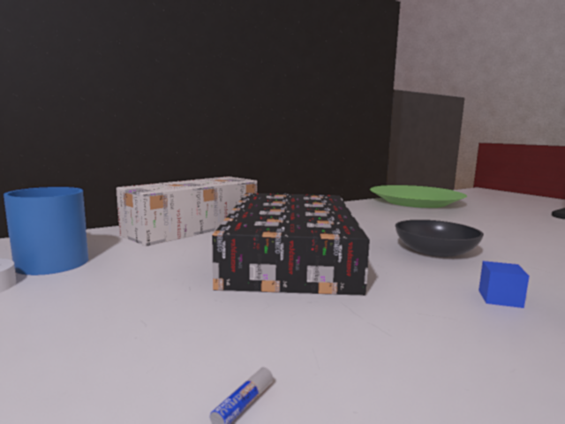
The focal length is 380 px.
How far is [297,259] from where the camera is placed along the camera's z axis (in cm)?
35.0

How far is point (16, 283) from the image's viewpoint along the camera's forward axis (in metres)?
0.366

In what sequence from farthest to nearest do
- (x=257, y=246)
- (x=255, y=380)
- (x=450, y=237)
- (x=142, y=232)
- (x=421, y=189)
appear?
(x=421, y=189)
(x=450, y=237)
(x=142, y=232)
(x=257, y=246)
(x=255, y=380)

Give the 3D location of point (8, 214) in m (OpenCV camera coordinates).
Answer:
(-0.271, 0.002, 0.380)

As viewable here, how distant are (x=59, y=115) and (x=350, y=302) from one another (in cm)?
77.2

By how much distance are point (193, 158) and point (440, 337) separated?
32.50 inches

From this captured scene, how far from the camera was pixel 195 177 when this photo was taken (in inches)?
39.73

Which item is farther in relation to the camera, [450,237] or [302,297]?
[450,237]

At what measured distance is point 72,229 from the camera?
39.9cm

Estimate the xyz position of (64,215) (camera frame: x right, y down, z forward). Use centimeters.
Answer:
(-22.1, 0.4, 39.0)

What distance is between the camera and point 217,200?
56.4 centimetres

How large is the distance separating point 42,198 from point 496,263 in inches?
17.25

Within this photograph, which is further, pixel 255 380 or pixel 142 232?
pixel 142 232

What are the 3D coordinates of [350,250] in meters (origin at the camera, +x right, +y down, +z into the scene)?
(0.062, 0.035, 0.347)

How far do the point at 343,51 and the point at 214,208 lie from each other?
0.855m

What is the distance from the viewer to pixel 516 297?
337 millimetres

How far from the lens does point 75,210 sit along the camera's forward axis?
400mm

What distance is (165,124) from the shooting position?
37.11 inches

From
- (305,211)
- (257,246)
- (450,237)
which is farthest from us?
(450,237)

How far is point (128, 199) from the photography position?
500mm

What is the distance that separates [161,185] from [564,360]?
0.477 metres

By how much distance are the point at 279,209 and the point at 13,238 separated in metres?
0.277
